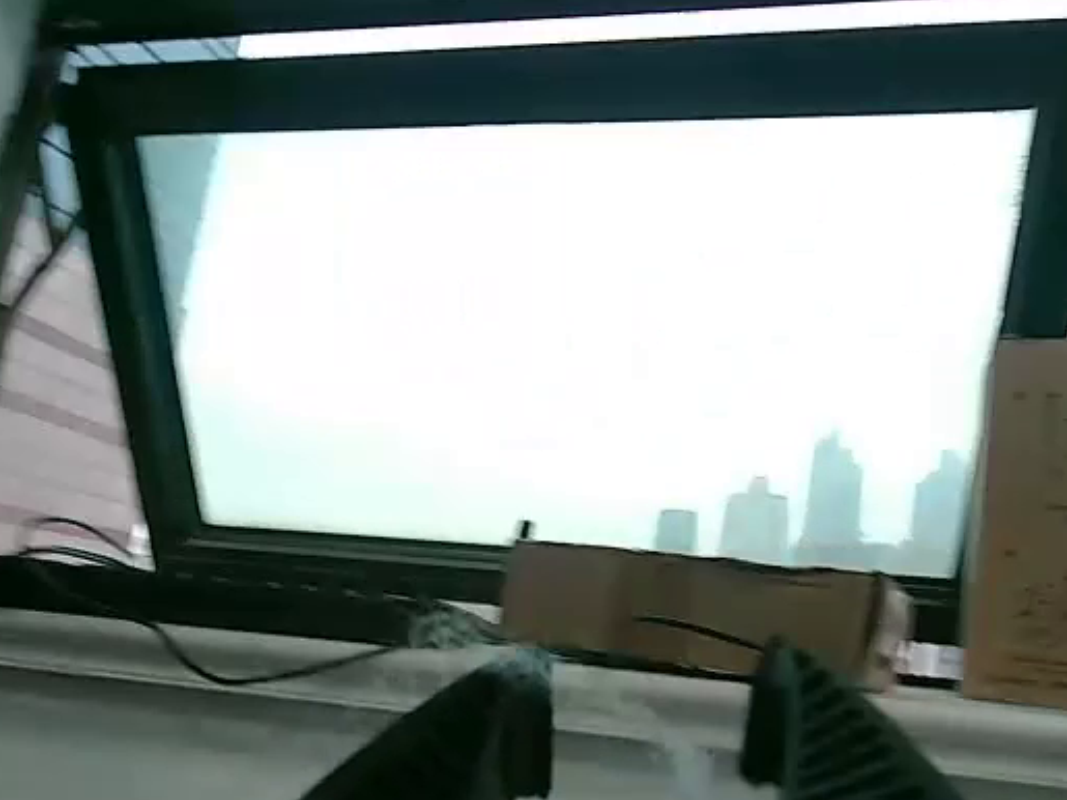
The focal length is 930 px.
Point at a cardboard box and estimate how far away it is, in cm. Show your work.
Pixel: (572, 595)
Opposite edges: (702, 667), (712, 560)
Span in pixels = √((712 - 702)² + (667 - 560)²) = 107 px
Actual span ≈ 5.0 cm
Depth = focal length × actual span / span in pixels = 930 × 5.0 / 107 = 43.5 cm
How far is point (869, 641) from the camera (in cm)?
40.8
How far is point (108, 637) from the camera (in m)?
0.48
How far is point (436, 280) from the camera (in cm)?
80.6
